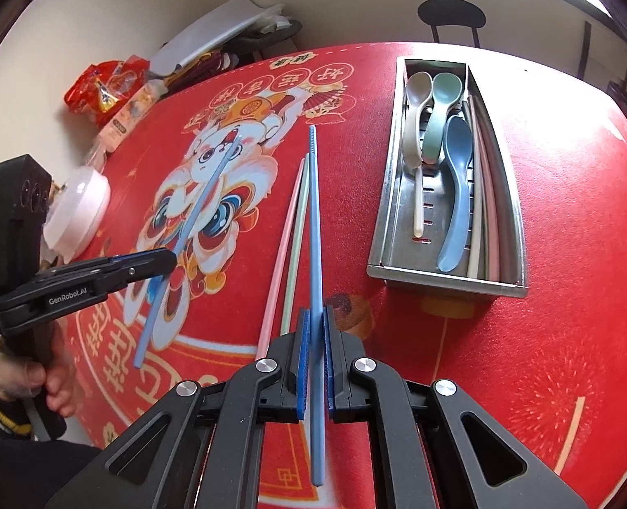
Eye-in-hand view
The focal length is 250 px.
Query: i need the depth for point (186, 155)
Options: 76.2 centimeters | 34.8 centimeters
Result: 34.8 centimeters
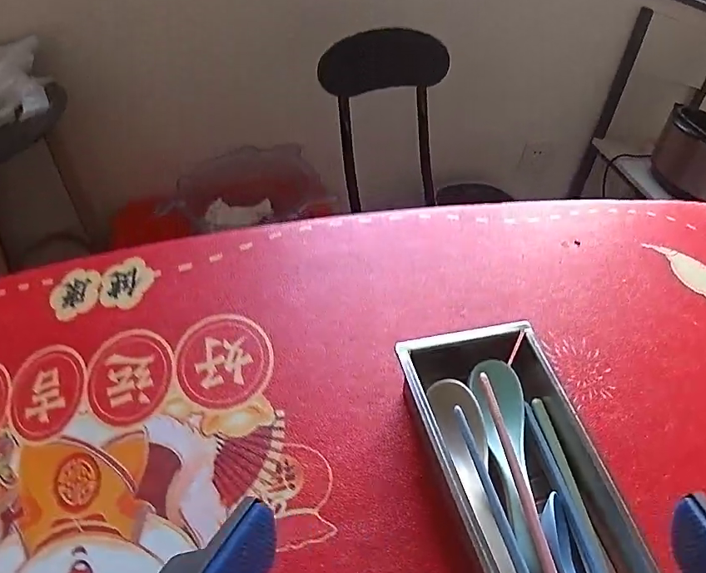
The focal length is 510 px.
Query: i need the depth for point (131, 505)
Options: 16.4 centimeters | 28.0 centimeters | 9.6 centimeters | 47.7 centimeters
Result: 28.0 centimeters
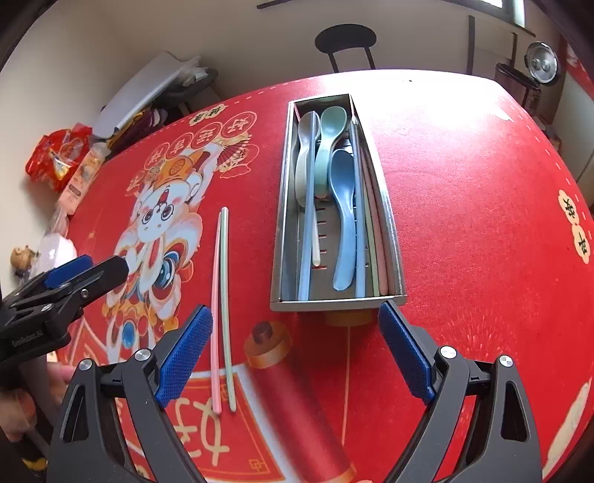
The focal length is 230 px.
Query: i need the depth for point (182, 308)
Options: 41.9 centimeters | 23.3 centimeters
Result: 23.3 centimeters
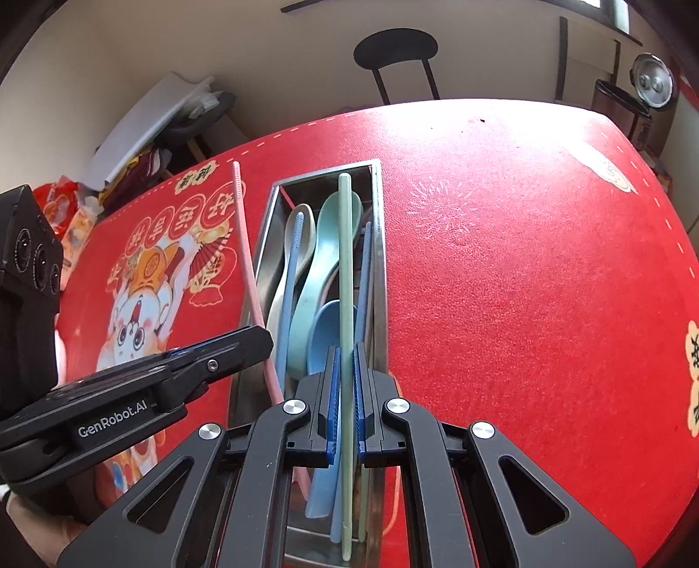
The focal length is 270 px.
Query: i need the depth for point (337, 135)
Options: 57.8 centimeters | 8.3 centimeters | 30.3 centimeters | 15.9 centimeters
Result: 30.3 centimeters
